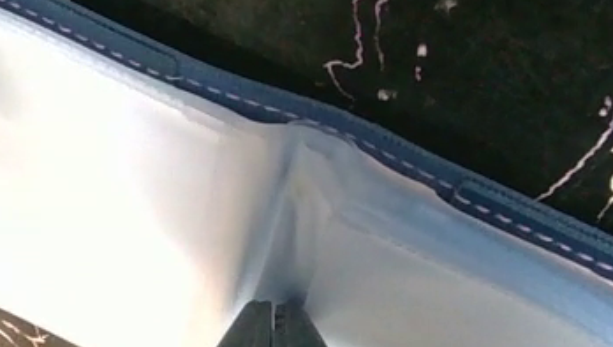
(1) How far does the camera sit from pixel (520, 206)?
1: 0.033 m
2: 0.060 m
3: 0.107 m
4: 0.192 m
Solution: 3: 0.107 m
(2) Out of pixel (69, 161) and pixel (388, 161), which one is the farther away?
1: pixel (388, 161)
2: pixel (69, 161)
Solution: 2: pixel (69, 161)
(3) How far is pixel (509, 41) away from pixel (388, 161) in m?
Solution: 0.025 m.
